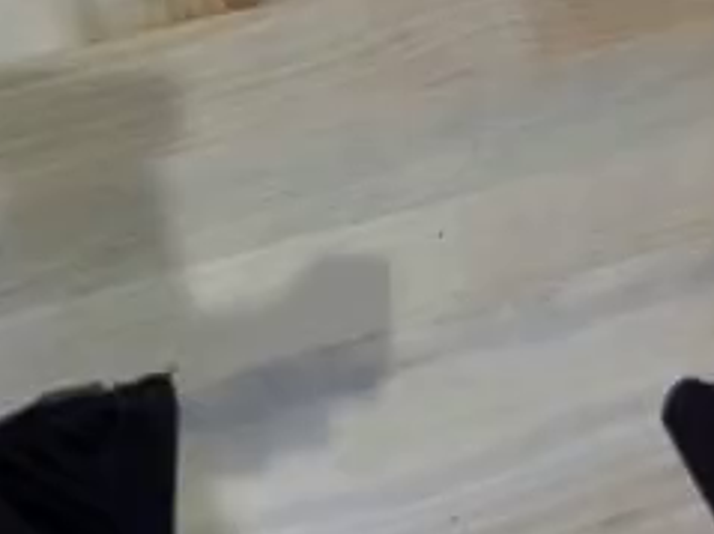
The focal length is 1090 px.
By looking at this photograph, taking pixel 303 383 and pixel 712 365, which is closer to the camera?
pixel 303 383

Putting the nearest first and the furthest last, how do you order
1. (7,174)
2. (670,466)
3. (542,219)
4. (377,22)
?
1. (7,174)
2. (377,22)
3. (542,219)
4. (670,466)

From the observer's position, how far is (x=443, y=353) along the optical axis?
0.467 meters

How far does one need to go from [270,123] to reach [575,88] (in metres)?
0.133

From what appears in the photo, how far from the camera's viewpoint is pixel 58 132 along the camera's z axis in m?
0.402

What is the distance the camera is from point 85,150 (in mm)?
406

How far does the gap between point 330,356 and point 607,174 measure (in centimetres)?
14.3

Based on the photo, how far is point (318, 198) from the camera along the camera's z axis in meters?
0.441

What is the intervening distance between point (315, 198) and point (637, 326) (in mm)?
158

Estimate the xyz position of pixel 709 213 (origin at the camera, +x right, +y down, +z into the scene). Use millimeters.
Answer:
(150, -22, 507)

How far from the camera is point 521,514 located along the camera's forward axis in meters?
0.486

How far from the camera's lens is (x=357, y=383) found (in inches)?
17.86

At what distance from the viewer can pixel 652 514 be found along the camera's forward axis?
1.673 ft

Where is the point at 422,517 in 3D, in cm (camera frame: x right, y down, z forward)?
(2.7, 10.7, 46.9)

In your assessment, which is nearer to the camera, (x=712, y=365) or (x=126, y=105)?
(x=126, y=105)

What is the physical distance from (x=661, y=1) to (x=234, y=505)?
10.88 inches

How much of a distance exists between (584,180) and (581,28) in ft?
0.205

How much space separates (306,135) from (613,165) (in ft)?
0.450

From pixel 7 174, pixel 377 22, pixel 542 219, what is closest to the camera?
pixel 7 174

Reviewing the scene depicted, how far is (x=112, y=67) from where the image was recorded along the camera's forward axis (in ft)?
1.337

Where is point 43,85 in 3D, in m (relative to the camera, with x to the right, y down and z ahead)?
(-0.117, -0.069, 0.399)

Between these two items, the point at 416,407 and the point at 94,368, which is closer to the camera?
the point at 94,368

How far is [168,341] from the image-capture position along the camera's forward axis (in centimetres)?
42.3
